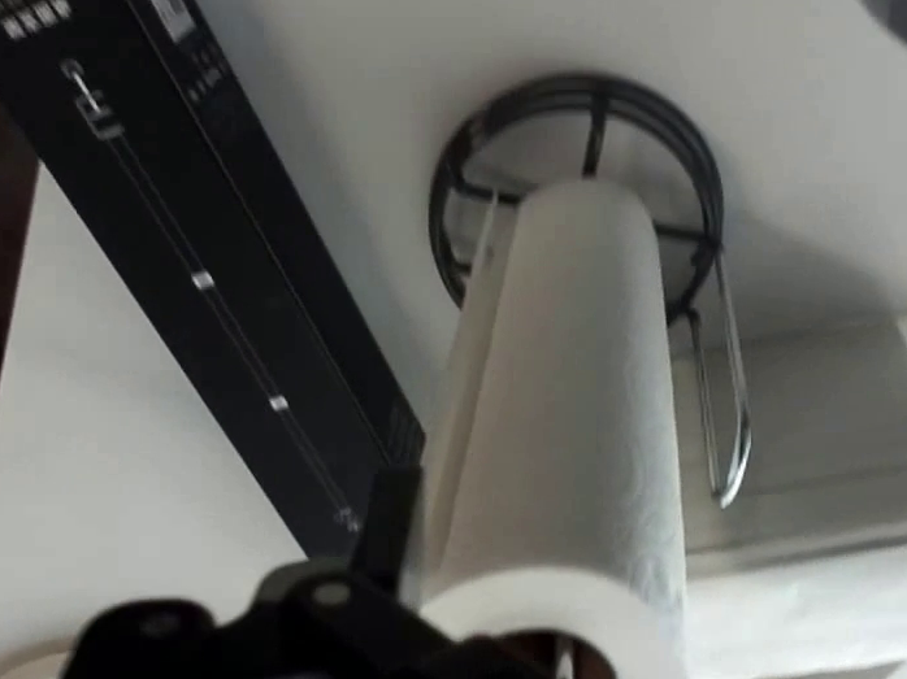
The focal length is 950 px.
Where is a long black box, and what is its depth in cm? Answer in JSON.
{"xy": [68, 7], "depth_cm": 43.6}
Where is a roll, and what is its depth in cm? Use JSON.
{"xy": [552, 558], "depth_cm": 26.4}
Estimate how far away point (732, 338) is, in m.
0.53
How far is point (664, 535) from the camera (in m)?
0.29
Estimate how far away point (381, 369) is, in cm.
59.9
